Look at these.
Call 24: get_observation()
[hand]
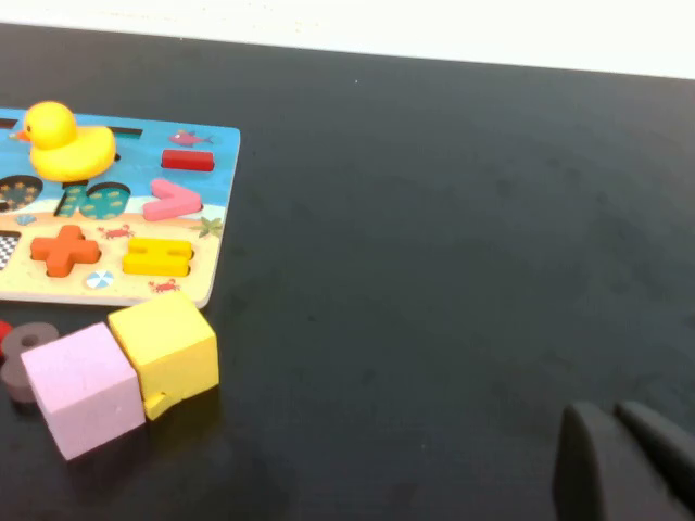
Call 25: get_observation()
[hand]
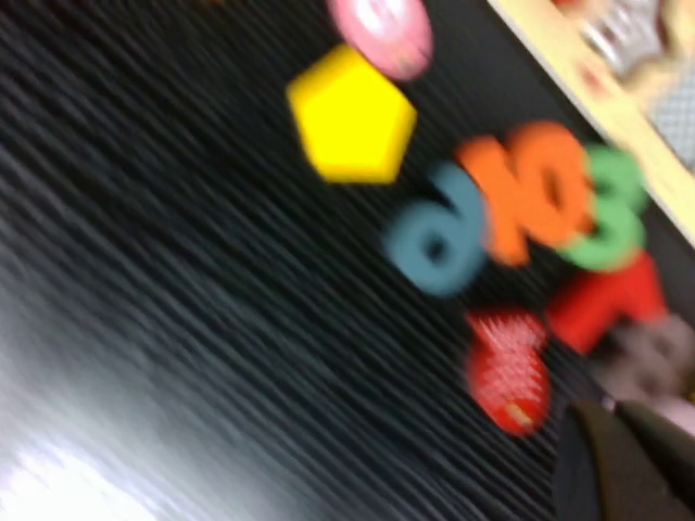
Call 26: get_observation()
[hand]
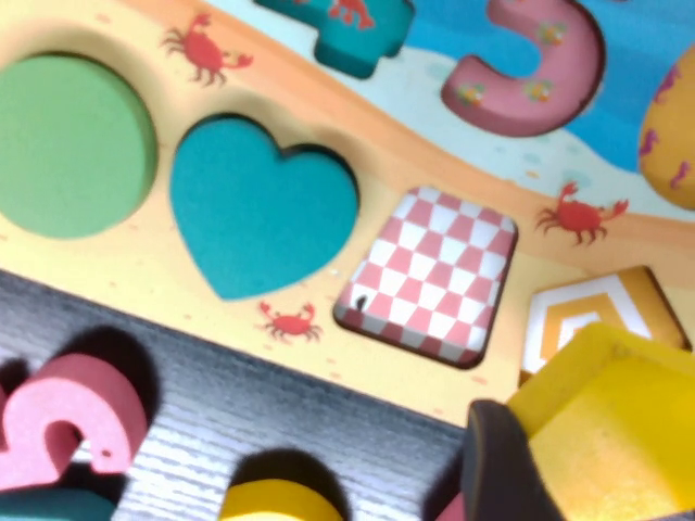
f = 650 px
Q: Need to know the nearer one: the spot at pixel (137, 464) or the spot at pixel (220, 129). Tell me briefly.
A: The nearer one is the spot at pixel (220, 129).
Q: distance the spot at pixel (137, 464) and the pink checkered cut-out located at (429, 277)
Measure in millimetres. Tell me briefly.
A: Somewhere around 83 mm.
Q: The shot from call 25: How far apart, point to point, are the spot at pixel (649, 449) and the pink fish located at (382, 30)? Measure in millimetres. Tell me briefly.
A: It's about 151 mm.
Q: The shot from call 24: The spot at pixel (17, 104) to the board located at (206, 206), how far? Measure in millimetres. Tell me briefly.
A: Roughly 180 mm.
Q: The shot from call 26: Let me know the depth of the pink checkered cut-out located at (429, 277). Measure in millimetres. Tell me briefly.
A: Depth: 140 mm.
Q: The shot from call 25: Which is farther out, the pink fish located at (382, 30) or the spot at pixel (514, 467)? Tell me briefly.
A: The spot at pixel (514, 467), it's more distant.
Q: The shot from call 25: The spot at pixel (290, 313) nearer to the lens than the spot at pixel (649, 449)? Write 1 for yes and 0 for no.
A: 0
